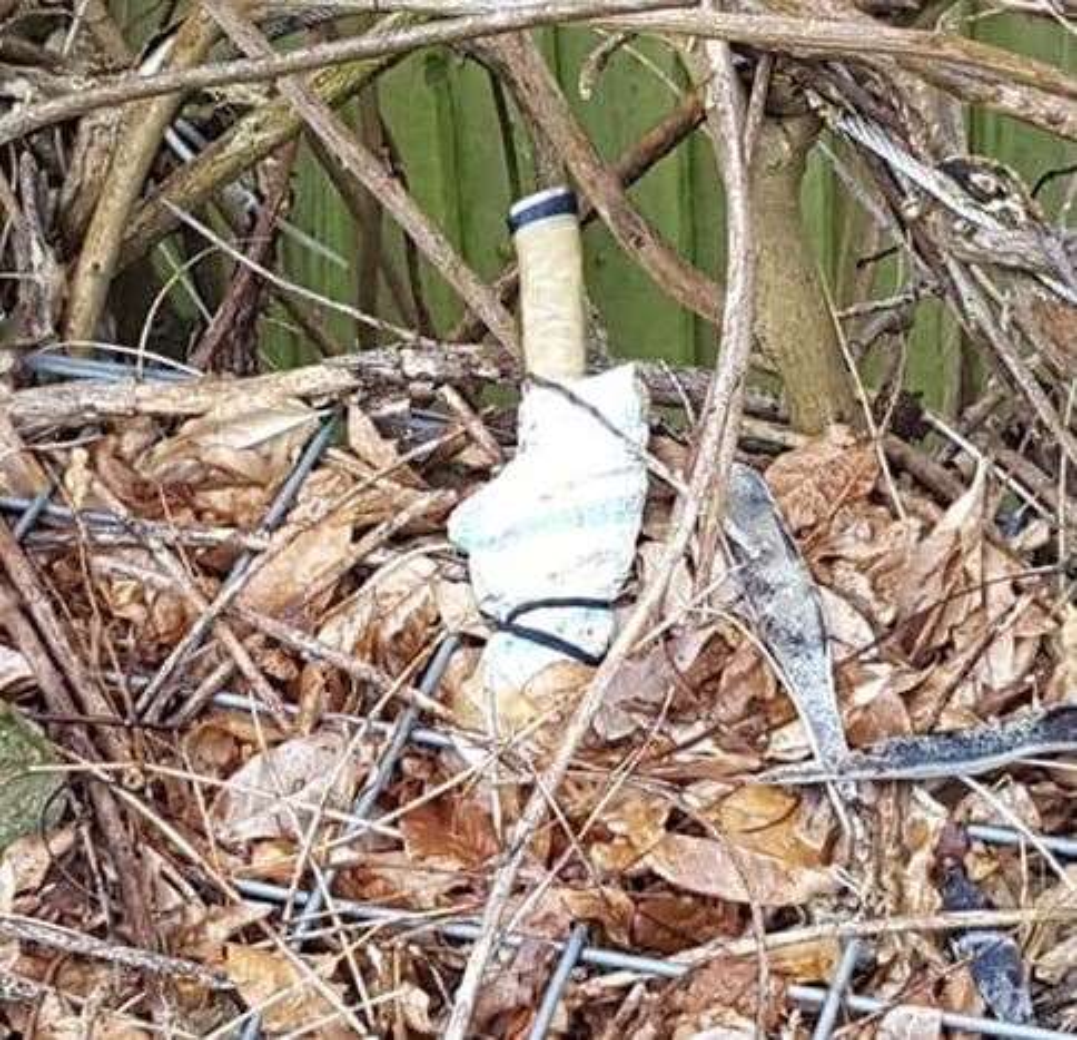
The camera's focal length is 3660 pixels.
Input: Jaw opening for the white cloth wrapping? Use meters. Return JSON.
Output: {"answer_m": 0.07}
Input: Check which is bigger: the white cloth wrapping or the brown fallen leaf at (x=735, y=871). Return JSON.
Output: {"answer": "white cloth wrapping"}
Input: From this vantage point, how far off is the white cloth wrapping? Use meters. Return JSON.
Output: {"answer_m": 1.59}
